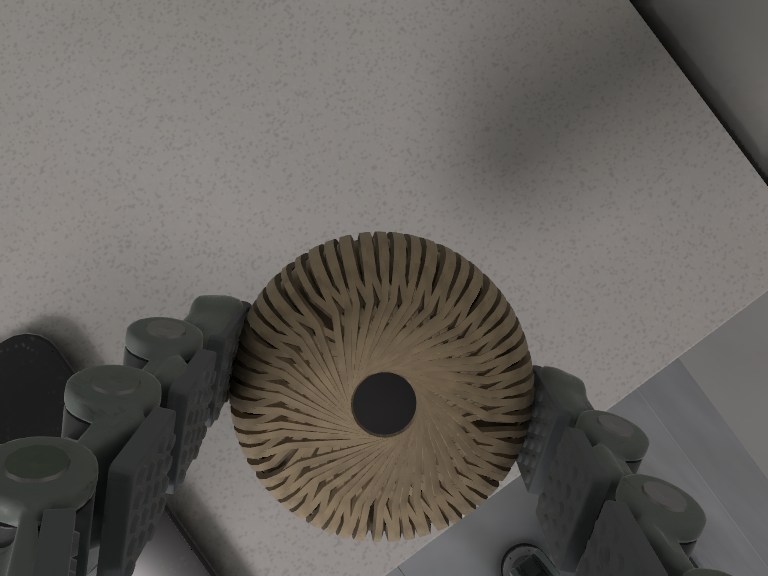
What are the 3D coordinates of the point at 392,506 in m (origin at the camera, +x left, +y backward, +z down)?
(-0.002, -0.142, 0.048)

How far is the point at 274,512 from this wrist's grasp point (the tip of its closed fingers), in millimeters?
234

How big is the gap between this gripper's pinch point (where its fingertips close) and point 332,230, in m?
0.223

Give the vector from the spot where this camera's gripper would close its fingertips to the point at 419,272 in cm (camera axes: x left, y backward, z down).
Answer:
(-0.8, 0.5, -3.0)

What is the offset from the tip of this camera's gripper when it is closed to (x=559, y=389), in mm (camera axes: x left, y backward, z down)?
(-41, -1, -3)

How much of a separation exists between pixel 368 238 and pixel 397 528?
66 mm

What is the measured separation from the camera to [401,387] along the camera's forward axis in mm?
141

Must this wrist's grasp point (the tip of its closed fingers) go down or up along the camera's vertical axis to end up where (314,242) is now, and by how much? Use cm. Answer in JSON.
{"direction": "up", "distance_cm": 5.2}

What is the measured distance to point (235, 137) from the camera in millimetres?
362

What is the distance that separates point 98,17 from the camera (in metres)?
0.363

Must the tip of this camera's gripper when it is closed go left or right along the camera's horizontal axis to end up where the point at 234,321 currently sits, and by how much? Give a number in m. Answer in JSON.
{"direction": "left", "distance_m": 0.033}

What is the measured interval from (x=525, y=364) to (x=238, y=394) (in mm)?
65

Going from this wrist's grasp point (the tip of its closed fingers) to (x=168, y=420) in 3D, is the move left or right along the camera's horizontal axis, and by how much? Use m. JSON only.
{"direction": "left", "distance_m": 0.034}

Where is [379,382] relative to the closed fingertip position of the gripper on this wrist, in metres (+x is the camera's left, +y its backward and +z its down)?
(0.001, 0.006, -0.006)

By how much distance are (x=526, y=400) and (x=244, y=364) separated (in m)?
0.064

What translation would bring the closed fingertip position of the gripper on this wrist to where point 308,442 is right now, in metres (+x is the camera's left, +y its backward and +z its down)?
(0.016, 0.007, 0.007)

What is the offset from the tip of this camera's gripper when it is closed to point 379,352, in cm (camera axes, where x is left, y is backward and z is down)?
(0.1, 0.8, -1.2)

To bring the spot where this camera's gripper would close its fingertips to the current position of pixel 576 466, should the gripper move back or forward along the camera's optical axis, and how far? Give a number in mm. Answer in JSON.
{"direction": "back", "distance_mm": 23}

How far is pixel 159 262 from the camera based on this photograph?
0.357 meters

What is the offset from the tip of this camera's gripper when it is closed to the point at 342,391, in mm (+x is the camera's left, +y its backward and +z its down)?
(9, 7, -4)
